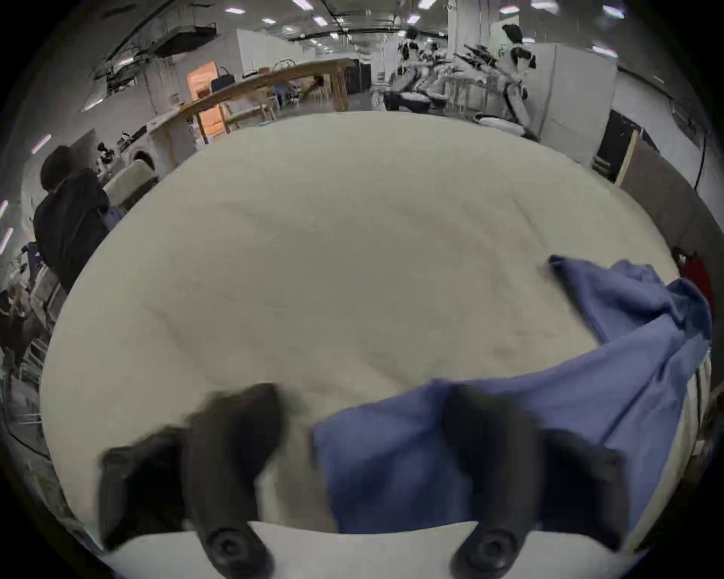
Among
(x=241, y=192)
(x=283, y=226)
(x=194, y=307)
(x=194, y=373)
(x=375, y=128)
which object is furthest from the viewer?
(x=375, y=128)

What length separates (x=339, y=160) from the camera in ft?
0.93

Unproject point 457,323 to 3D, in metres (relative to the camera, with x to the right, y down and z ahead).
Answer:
(0.060, 0.021, 0.126)

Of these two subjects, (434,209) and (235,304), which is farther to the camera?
(434,209)

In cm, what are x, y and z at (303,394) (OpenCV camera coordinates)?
(-3.2, 5.8, 10.7)

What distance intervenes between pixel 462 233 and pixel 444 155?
21.8 centimetres

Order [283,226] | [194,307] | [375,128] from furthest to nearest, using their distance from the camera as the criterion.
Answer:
[375,128]
[283,226]
[194,307]

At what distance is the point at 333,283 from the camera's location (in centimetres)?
14.8

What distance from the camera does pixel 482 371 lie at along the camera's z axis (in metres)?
0.11

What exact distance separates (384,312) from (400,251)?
56 millimetres

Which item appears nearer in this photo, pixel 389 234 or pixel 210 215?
pixel 389 234

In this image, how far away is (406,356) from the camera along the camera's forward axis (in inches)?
4.60

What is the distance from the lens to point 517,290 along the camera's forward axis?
0.450 ft

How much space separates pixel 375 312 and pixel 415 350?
3.4cm

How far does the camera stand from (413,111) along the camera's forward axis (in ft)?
7.83

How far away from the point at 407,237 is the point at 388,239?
0.02m

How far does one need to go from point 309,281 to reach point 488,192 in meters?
0.24

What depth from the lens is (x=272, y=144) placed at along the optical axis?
0.40 meters

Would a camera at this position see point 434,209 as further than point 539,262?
Yes

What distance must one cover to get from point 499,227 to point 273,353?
8.85 inches

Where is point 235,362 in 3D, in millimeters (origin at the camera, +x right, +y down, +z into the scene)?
(-81, 46, 117)

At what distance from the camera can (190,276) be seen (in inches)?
6.41

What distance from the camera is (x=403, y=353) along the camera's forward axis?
11.8 centimetres
